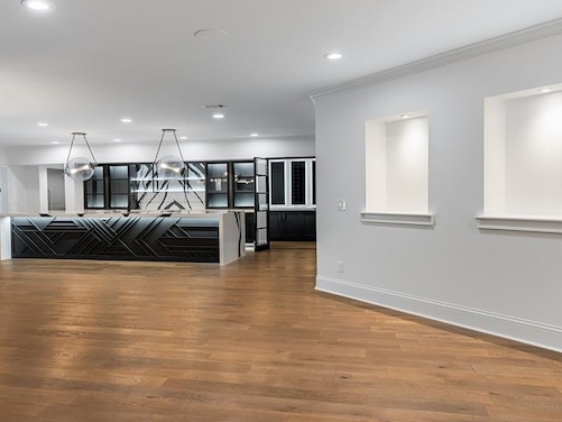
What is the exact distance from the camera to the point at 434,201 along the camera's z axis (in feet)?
15.3

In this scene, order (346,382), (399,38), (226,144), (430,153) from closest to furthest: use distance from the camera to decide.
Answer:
(346,382) → (399,38) → (430,153) → (226,144)

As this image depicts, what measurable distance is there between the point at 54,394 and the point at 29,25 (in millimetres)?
2644

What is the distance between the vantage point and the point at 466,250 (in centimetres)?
439

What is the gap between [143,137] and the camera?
1019 cm

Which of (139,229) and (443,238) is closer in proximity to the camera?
(443,238)

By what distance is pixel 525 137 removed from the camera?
4.22 m

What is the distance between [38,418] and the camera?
8.22 feet

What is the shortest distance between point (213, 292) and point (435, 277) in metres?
2.73

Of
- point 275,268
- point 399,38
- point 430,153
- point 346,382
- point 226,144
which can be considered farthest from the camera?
point 226,144

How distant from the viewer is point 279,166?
11457 millimetres

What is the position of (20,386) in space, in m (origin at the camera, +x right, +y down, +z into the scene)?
(-1.69, 1.14, 2.93)

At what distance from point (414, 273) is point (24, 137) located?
8.87 m

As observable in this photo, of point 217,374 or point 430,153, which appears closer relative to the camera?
point 217,374

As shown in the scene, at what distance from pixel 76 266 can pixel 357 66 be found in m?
6.12

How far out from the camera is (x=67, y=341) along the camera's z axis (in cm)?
389

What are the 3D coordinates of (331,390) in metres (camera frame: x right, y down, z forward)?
(0.31, 1.12, 2.93)

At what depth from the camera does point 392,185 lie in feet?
18.1

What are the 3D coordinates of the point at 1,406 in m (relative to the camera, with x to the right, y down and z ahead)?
(-1.64, 1.15, 2.64)

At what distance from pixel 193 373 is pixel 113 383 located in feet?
1.73

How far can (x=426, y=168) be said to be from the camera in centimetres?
517

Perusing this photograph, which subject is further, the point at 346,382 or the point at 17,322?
the point at 17,322

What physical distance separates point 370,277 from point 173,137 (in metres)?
6.59
